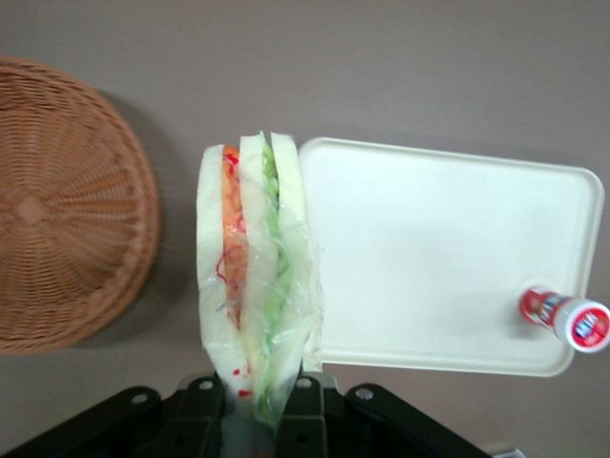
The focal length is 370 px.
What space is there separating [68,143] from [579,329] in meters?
0.59

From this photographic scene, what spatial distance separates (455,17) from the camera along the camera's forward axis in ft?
1.39

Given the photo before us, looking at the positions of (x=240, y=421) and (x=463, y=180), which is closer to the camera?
(x=240, y=421)

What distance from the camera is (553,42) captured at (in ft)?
1.42

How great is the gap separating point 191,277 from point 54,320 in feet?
0.48

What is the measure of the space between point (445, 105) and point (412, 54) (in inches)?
2.76

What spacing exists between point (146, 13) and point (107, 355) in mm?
393

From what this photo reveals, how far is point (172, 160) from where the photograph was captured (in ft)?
1.38

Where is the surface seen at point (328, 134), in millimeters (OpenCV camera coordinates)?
(24, -116, 430)

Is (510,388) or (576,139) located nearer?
(576,139)

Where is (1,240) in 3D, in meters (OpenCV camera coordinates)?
(-0.337, 0.008, 0.404)

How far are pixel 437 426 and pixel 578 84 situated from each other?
1.656ft

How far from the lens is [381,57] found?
42.3 cm

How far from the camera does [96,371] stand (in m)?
0.44

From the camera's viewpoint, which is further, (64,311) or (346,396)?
(64,311)

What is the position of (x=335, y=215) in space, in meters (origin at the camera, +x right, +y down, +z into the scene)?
(0.033, -0.022, 0.437)

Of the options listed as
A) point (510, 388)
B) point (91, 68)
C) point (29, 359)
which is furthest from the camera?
point (510, 388)

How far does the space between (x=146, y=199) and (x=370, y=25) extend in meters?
0.31

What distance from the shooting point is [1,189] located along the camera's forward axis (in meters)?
0.40

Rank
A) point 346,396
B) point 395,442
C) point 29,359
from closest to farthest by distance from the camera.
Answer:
point 395,442, point 346,396, point 29,359

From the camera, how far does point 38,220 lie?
0.41 m

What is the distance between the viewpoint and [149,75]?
408mm

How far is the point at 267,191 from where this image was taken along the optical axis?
0.14 metres
